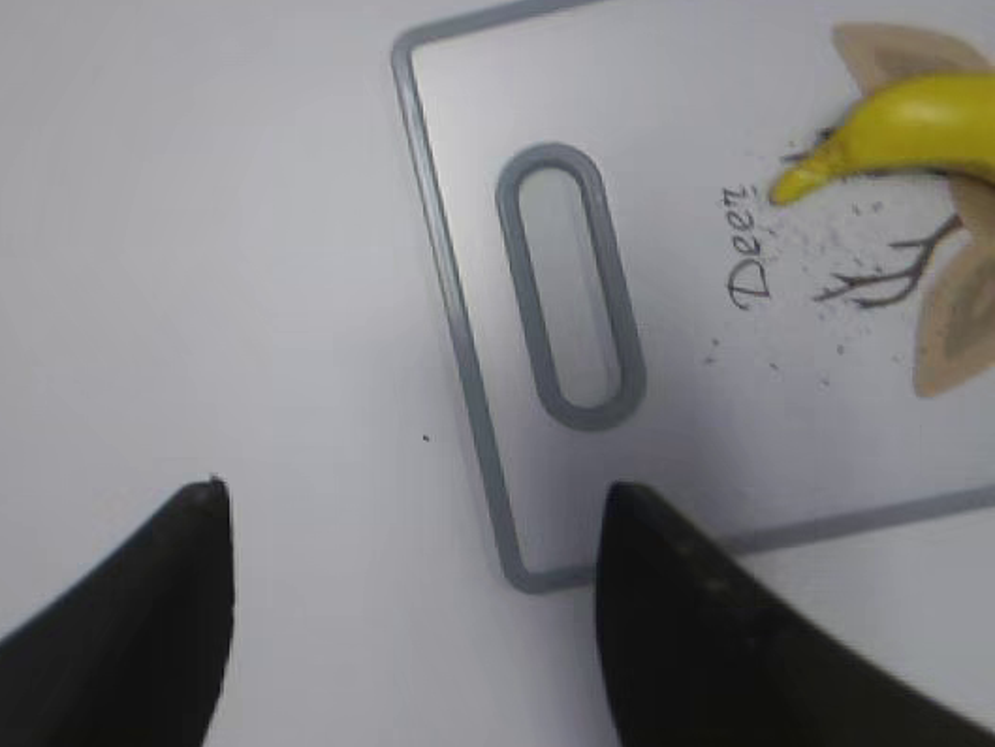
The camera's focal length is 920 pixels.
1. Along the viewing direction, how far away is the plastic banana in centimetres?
29.2 centimetres.
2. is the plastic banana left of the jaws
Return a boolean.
False
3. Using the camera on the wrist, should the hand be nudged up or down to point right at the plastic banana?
Up.
